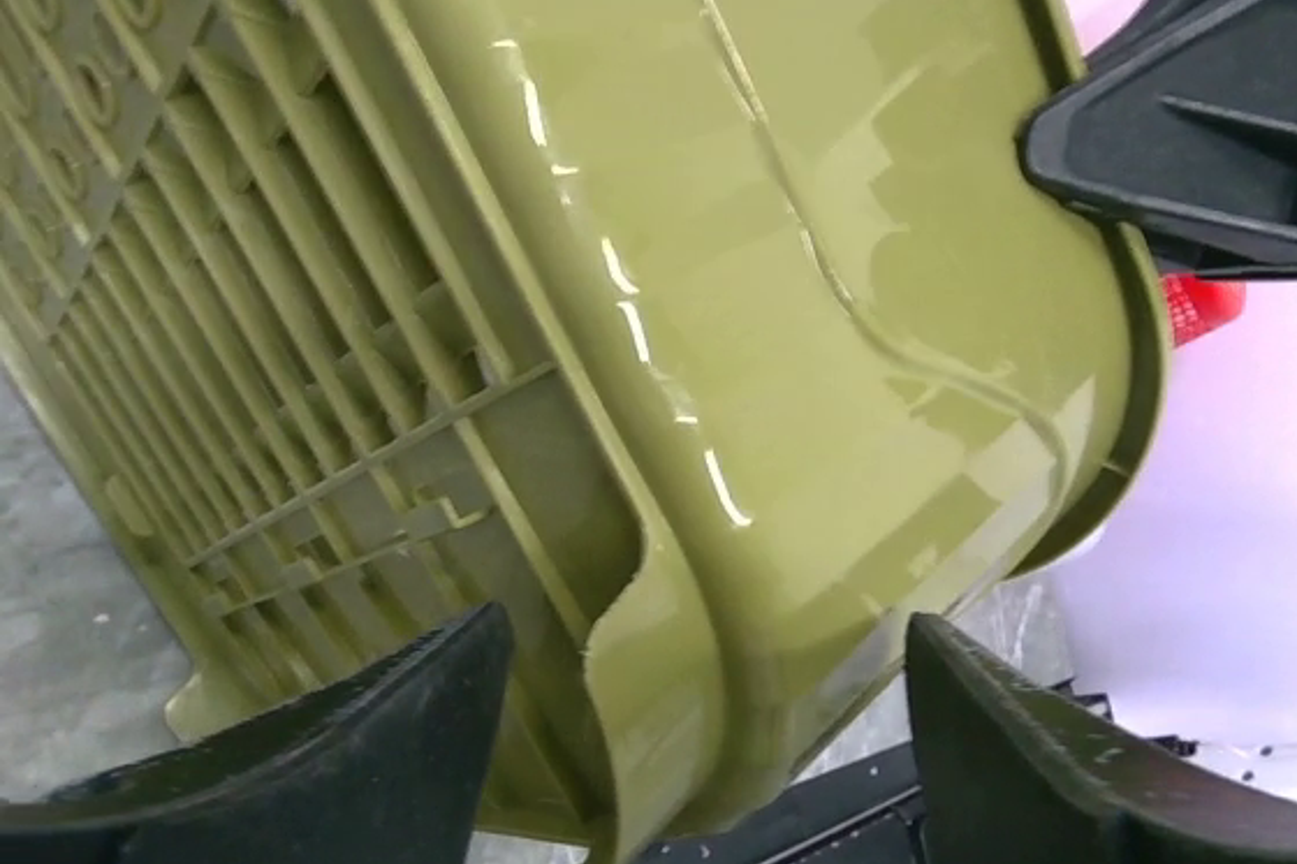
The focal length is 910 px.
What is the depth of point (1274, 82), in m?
0.199
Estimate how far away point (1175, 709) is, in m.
0.824
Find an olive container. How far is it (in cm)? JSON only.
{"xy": [790, 302], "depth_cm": 13.2}
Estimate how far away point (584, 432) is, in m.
0.121
